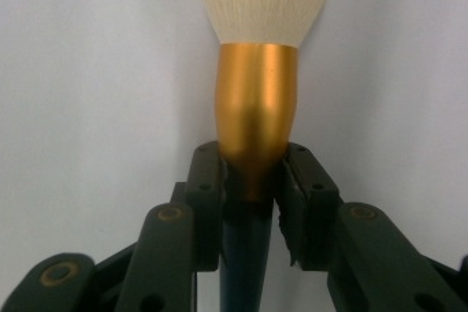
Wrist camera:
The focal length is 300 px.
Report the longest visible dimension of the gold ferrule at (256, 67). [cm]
4.2

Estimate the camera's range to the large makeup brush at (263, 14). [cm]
7.4

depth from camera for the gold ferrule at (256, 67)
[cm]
7.4

